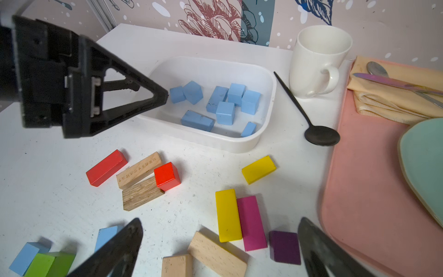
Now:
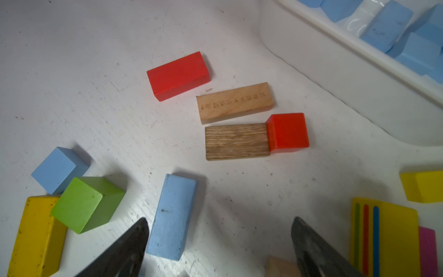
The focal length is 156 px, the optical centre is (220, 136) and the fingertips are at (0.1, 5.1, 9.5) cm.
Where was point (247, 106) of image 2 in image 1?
[146, 169]
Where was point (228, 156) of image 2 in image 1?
[136, 202]
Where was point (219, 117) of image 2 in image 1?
[131, 181]
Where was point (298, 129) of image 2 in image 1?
[168, 171]
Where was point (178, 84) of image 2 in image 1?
[105, 172]
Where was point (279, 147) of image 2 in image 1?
[159, 185]
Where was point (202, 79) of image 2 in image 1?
[121, 163]
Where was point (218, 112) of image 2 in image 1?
[129, 179]
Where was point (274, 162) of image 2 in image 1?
[170, 195]
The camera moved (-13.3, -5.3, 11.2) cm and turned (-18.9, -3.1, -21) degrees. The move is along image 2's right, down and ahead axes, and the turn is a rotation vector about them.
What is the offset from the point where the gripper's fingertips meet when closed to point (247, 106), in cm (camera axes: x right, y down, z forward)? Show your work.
Match in image 1: (146, 169)
Lens distortion: small
Without the rotation = (146, 169) rotated by (18.9, 3.1, 21) degrees = (158, 91)
Parallax in x = 158 - 247 = -89 px
Pixels from centre = 158 - 220 = -62 px
Depth = (focal length · move right - pixels from centre · move ahead) / parallax = (156 · (-13.3) - (-62) · 11.2) / (-89) = (-2074.8 - (-694.4)) / (-89) = -1380.4 / (-89) = 15.5 cm
Right of the camera ≈ 2.7 cm
Down from the camera ≈ -2.8 cm
From the fingertips = (right, down, depth) - fingertips = (2.7, -2.8, 15.5) - (0.1, 5.1, 9.5) = (2.6, -7.9, 6.0) cm
Between the fingers? no
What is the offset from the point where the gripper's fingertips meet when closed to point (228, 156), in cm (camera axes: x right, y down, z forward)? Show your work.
Match in image 1: (136, 202)
Lens distortion: small
Without the rotation = (136, 202) rotated by (18.9, 3.1, 21) degrees = (143, 117)
Parallax in x = 143 - 228 = -85 px
Pixels from centre = 143 - 220 = -77 px
Depth = (focal length · move right - pixels from centre · move ahead) / parallax = (156 · (-13.3) - (-77) · 11.2) / (-85) = (-2074.8 - (-862.4)) / (-85) = -1212.4 / (-85) = 14.3 cm
Right of the camera = (x - centre x) · depth / focal length = (228 - 220) · 14.3 / 156 = 0.7 cm
Down from the camera = (y - centre y) · depth / focal length = (156 - 136) · 14.3 / 156 = 1.8 cm
From the fingertips = (right, down, depth) - fingertips = (0.7, 1.8, 14.3) - (0.1, 5.1, 9.5) = (0.6, -3.3, 4.8) cm
Between the fingers? no
